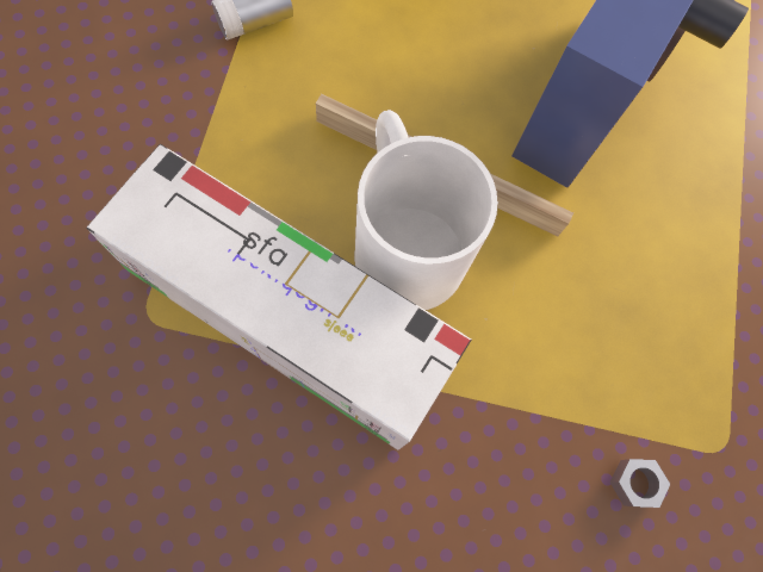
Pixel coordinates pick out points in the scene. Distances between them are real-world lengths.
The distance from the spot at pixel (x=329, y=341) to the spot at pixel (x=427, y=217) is 5.2 inches.
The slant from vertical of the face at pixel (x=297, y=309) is 90 degrees.
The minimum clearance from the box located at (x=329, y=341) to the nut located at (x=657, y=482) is 4.5 inches.
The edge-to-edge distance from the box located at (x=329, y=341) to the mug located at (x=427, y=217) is 0.4 inches.
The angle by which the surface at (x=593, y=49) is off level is 0 degrees.
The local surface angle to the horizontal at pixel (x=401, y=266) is 90 degrees.
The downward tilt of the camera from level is 72 degrees.
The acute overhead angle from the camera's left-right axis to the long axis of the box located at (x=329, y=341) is 33 degrees.
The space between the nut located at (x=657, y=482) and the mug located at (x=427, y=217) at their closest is 5.5 inches.
